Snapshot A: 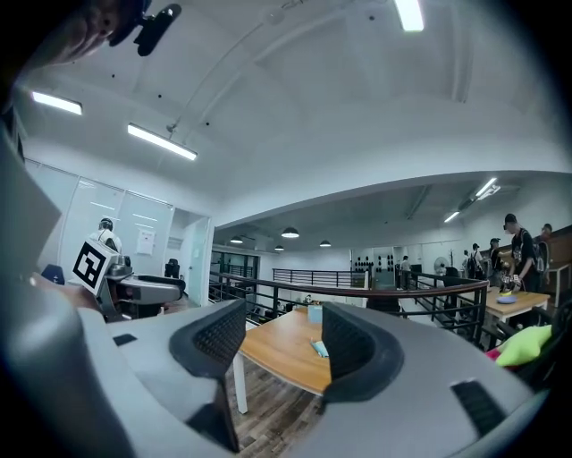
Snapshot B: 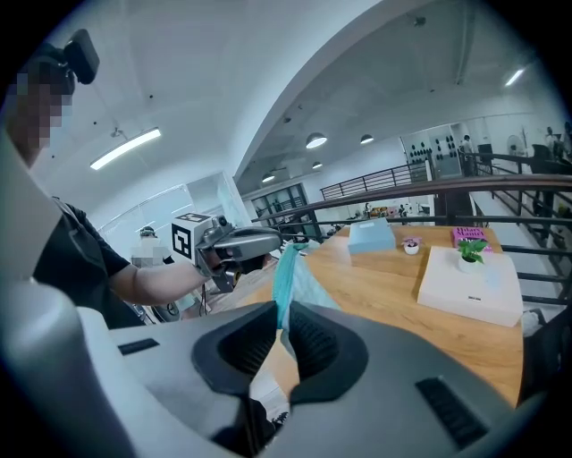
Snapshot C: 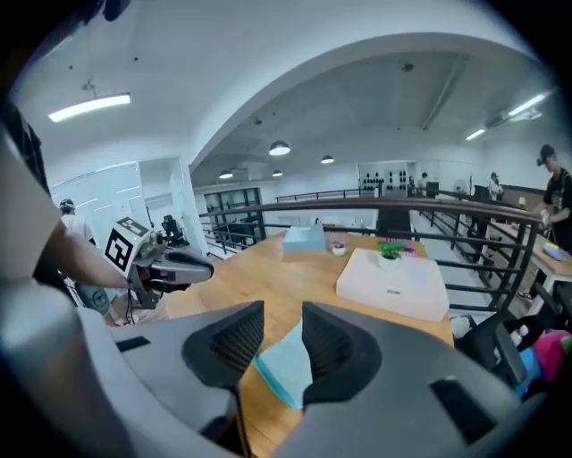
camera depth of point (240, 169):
4.85 meters
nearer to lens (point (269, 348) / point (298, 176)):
point (269, 348)
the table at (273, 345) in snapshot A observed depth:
0.69 meters
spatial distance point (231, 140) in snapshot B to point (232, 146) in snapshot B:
0.11 meters
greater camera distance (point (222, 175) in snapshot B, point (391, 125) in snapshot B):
point (391, 125) in snapshot B
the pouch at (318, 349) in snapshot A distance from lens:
0.62 meters
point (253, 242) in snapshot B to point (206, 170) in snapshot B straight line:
3.20 meters
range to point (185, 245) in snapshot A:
4.08 meters
